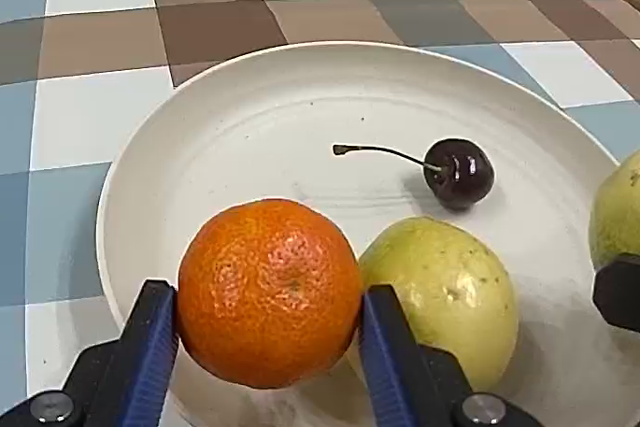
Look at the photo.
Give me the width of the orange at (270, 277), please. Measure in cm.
about 3.8 centimetres

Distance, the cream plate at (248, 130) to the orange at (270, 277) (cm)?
about 12.5 centimetres

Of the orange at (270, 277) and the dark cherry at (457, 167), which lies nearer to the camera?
the orange

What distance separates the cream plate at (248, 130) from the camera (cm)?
about 23.0 centimetres

